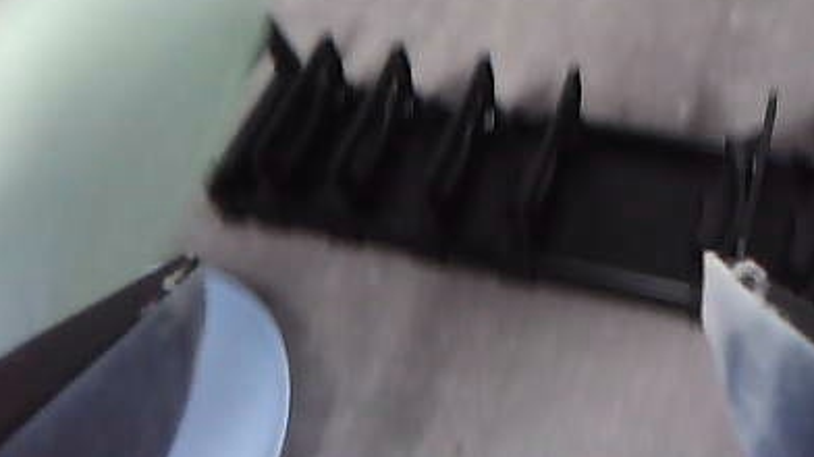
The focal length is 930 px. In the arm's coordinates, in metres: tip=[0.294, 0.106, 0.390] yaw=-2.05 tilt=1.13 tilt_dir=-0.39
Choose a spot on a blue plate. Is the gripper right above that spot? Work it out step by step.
Blue plate: pixel (229, 435)
Going straight down, the gripper lands: below the picture
Gap right in the picture: about -0.203 m
Gap up in the picture: about 0.149 m
Picture right, in the arm's axes = (cos(yaw), sin(yaw)) = (cos(-2.05), sin(-2.05)) = (-0.461, -0.887)
Picture up, in the arm's axes = (-sin(yaw), cos(yaw)) = (0.887, -0.461)
Move = gap right * picture right + gap up * picture up = -0.203 * (-0.461, -0.887) + 0.149 * (0.887, -0.461) = (0.226, 0.111) m
Target = tip + move = (0.294, 0.106) + (0.226, 0.111) = (0.520, 0.217) m
Length of the move = sqrt(0.226^2 + 0.111^2) = 0.252 m
Lined up (within 0.02 m)? 0.252 >= 0.02, so no
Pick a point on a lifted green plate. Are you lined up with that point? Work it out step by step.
Lifted green plate: pixel (42, 165)
Going straight down, the gripper lands: below the picture
Gap right in the picture: about -0.163 m
Gap up in the picture: about 0.126 m
Picture right, in the arm's axes = (cos(yaw), sin(yaw)) = (cos(-2.05), sin(-2.05)) = (-0.461, -0.887)
Picture up, in the arm's axes = (-sin(yaw), cos(yaw)) = (0.887, -0.461)
Move = gap right * picture right + gap up * picture up = -0.163 * (-0.461, -0.887) + 0.126 * (0.887, -0.461) = (0.187, 0.086) m
Target = tip + move = (0.294, 0.106) + (0.187, 0.086) = (0.481, 0.192) m
Length of the move = sqrt(0.187^2 + 0.086^2) = 0.206 m
Lined up (within 0.02 m)? 0.206 >= 0.02, so no
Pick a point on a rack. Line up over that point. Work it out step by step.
Rack: pixel (561, 185)
Going straight down, the gripper lands: below the picture
Gap right in the picture: about -0.006 m
Gap up in the picture: about 0.281 m
Picture right, in the arm's axes = (cos(yaw), sin(yaw)) = (cos(-2.05), sin(-2.05)) = (-0.461, -0.887)
Picture up, in the arm's axes = (-sin(yaw), cos(yaw)) = (0.887, -0.461)
Move = gap right * picture right + gap up * picture up = -0.006 * (-0.461, -0.887) + 0.281 * (0.887, -0.461) = (0.252, -0.124) m
Target = tip + move = (0.294, 0.106) + (0.252, -0.124) = (0.546, -0.018) m
Length of the move = sqrt(0.252^2 + (-0.124)^2) = 0.281 m
Lined up before moving (within 0.02 m)? 0.281 >= 0.02, so no
